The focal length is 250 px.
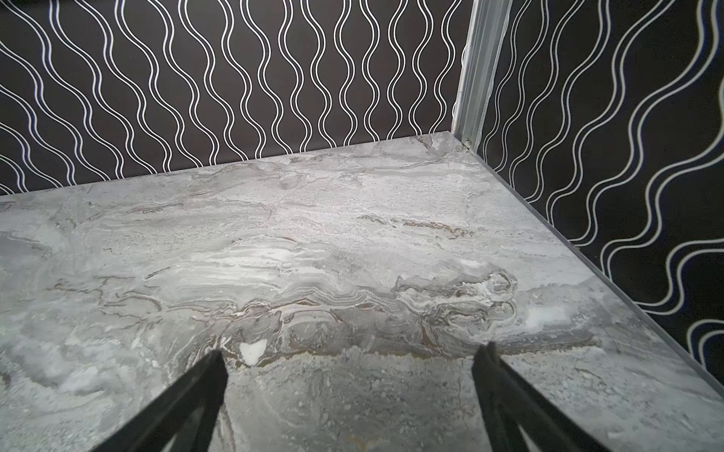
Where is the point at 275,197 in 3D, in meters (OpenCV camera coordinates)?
(-0.099, -0.029, 0.340)

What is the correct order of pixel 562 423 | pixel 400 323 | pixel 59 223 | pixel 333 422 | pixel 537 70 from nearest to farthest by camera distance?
pixel 562 423
pixel 333 422
pixel 400 323
pixel 537 70
pixel 59 223

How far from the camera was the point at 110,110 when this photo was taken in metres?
0.40

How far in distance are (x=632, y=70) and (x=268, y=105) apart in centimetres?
43.2

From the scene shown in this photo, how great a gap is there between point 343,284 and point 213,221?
19.0cm

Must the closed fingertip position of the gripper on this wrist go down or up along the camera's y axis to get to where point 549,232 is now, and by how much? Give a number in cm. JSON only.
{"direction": "up", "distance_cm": 3.9}

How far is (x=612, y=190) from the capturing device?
245 millimetres

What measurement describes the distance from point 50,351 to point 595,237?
0.52 metres

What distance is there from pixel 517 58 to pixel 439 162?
6.45 inches

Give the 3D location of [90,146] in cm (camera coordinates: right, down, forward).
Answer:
(-43.0, -11.5, 42.0)

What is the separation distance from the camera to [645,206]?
0.721 ft

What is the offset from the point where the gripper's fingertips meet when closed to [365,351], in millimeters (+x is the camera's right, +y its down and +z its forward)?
(13, 41, 93)

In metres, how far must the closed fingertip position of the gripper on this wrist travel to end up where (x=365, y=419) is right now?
0.09

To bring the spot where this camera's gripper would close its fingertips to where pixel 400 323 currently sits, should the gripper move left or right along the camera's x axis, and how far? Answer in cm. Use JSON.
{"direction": "right", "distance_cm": 4.1}

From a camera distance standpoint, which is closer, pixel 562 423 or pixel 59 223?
pixel 562 423

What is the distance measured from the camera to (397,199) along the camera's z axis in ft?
1.03

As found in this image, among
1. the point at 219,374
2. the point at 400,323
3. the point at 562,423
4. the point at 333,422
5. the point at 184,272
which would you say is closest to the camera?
the point at 562,423

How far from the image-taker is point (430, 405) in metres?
0.16

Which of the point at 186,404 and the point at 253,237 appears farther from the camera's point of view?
the point at 253,237

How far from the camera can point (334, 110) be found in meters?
0.44

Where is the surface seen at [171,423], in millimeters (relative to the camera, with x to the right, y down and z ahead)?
(-47, 51, 67)

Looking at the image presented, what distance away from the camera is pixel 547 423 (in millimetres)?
61

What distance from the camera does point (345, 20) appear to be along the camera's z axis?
1.204 feet

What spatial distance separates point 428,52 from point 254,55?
0.27 m

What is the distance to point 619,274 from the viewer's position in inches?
9.77

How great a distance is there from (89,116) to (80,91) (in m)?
0.04

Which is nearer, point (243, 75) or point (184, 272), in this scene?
point (184, 272)
